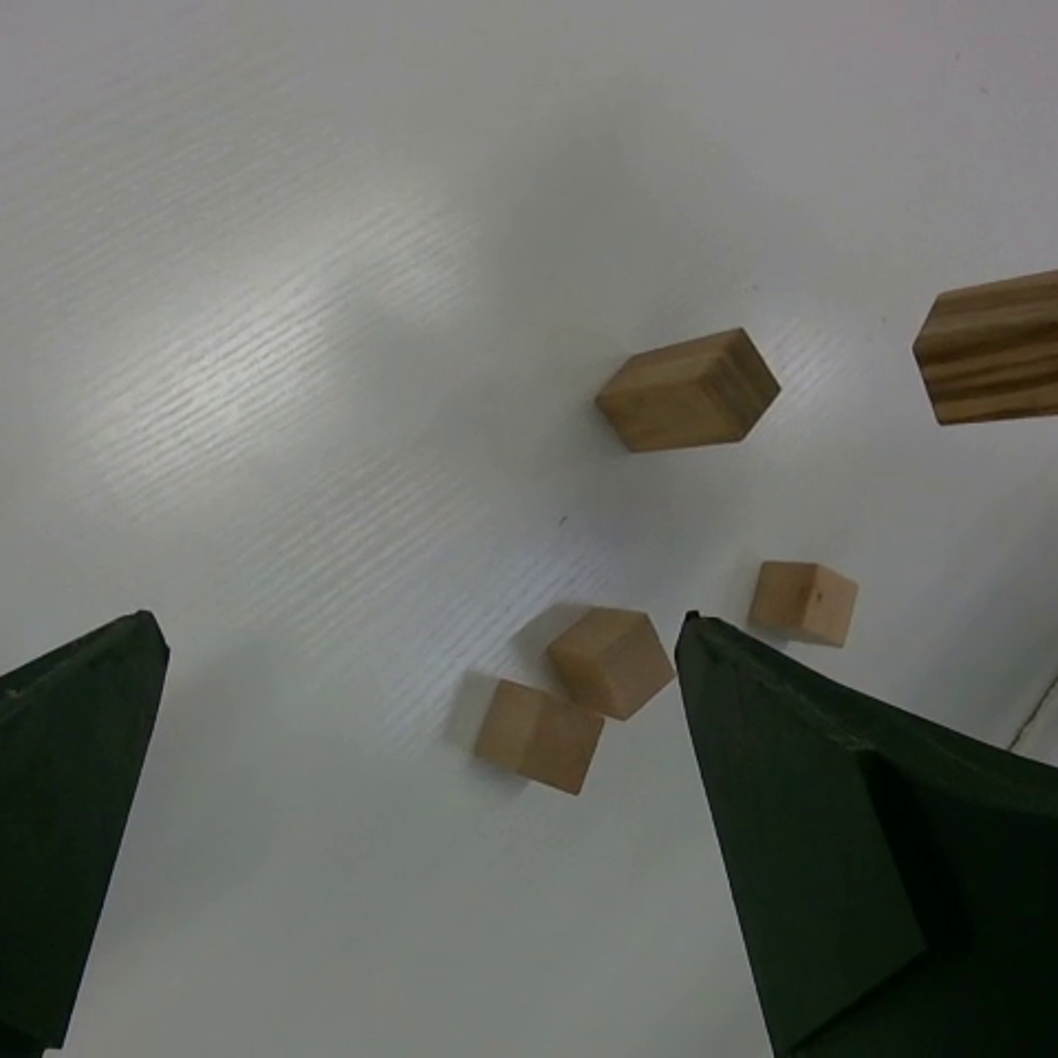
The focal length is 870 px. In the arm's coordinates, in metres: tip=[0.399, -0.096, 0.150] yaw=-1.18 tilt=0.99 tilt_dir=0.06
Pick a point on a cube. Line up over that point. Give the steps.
Cube: pixel (611, 662)
Going straight down, the gripper lands at: (237, 607)
Error right in the picture ≈ 0.129 m
Error up in the picture ≈ -0.023 m
Picture right, in the arm's axes = (cos(yaw), sin(yaw)) = (cos(-1.18), sin(-1.18)) = (0.381, -0.925)
Picture up, in the arm's axes = (-sin(yaw), cos(yaw)) = (0.925, 0.381)
Move = error right · picture right + error up · picture up = 0.129 · (0.381, -0.925) + (-0.023) · (0.925, 0.381) = (0.028, -0.128) m
New position = tip + move = (0.399, -0.096) + (0.028, -0.128) = (0.427, -0.224) m
Length of the move = √(0.028² + (-0.128)²) = 0.131 m
Lined up before the move (within 0.02 m)? 0.131 ≥ 0.02, so no
